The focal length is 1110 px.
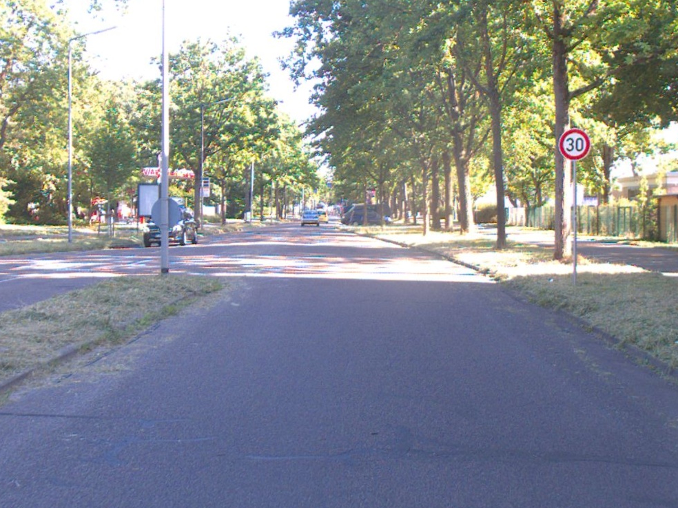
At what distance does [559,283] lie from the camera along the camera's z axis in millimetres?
21250

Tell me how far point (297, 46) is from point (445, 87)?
8.12 metres

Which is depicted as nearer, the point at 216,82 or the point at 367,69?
the point at 367,69

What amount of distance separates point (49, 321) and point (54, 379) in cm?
398

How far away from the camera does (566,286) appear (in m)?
20.2

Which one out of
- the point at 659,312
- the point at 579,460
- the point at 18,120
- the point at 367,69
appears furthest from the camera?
the point at 18,120

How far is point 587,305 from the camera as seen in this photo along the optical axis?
1665 cm

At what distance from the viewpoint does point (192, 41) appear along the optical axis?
76.6 meters

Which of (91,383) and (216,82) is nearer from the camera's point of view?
(91,383)

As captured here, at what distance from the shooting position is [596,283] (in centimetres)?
2063

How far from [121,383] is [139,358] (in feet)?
5.05

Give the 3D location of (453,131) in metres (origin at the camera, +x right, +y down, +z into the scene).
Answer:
(5.25, -5.40, 51.36)

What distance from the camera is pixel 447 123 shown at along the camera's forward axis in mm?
50655

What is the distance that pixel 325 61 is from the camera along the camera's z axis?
52737 millimetres

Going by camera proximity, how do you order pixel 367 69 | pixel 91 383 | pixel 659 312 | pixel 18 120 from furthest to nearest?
pixel 18 120, pixel 367 69, pixel 659 312, pixel 91 383

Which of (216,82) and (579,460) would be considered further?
(216,82)

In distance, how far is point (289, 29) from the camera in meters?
51.8

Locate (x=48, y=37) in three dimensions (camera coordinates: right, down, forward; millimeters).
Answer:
(-14123, -10040, 52978)

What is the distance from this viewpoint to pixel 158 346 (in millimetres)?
12146

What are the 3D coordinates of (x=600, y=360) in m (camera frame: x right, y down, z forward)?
(2.73, 1.06, 11.90)

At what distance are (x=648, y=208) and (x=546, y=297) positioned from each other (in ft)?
104

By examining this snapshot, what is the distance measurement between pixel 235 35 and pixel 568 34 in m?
54.0

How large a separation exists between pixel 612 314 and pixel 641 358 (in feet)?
9.58
